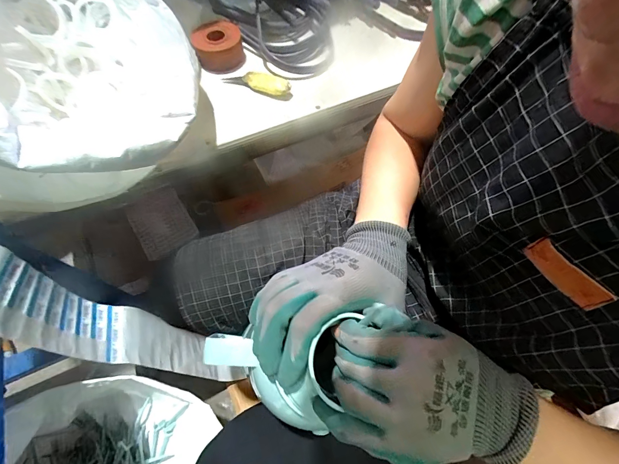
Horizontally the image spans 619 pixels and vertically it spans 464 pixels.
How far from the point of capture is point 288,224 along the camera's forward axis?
0.463m

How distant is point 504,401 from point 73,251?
126.7cm

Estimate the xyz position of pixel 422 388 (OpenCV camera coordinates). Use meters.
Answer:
(0.075, 0.105, 0.206)

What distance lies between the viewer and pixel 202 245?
17.24 inches

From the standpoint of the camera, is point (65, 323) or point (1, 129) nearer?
point (1, 129)

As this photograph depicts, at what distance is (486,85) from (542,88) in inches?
1.57

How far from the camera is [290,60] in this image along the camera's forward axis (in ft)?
2.134

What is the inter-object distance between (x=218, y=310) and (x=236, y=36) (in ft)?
1.846

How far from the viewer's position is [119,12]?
1.599ft

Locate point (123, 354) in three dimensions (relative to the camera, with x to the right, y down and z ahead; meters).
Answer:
(-0.317, 0.209, 0.526)

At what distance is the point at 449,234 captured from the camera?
0.990 feet

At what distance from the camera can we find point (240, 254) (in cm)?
42.7

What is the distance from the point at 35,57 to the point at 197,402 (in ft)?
2.067

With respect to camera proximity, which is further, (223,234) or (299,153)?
(299,153)

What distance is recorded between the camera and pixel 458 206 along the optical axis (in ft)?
0.911

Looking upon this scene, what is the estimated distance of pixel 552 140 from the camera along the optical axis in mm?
198

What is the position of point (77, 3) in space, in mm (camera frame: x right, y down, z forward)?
(-392, -388, 521)

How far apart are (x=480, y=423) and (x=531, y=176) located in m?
0.175

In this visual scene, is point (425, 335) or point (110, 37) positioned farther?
point (110, 37)

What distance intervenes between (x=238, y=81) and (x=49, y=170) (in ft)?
1.297

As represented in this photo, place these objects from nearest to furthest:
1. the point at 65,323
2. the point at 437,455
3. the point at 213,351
the point at 437,455, the point at 213,351, the point at 65,323

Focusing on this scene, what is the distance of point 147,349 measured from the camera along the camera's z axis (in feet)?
1.896

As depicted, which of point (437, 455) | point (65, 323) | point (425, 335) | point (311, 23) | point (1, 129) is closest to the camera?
point (437, 455)
